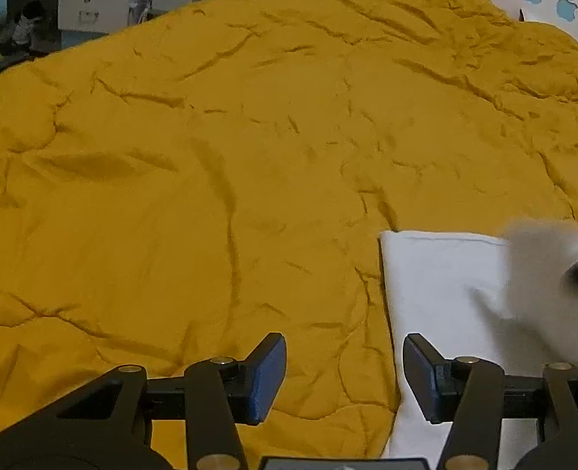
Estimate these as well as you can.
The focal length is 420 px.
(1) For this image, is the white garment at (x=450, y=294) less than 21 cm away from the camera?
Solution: no
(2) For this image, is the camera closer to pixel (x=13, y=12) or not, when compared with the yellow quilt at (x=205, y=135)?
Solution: no
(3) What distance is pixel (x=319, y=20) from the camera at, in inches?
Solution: Approximately 34.3 in.
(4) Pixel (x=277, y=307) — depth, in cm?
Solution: Approximately 28.8 cm.
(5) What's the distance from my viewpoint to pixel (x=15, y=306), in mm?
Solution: Looks like 233 mm.
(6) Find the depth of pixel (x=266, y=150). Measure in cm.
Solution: I'd say 44.1 cm.
